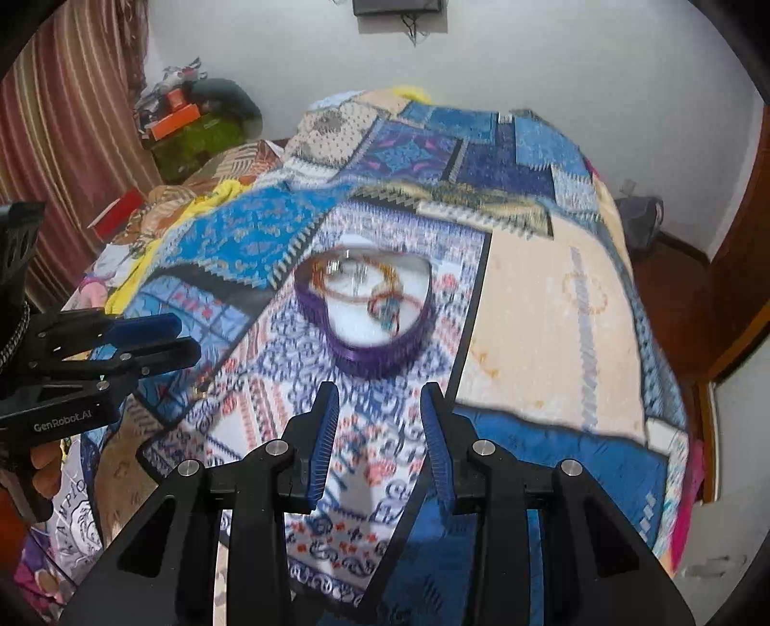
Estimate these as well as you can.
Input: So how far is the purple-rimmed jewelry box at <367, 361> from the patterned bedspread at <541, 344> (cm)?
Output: It's about 13.7 cm.
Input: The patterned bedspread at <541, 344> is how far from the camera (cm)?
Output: Roughly 20.5 cm from the viewpoint.
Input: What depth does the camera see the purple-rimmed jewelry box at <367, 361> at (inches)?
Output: The camera is 7.0 in from the purple-rimmed jewelry box at <367, 361>.
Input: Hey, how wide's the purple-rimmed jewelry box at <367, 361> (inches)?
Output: Somewhere near 3.6 in.
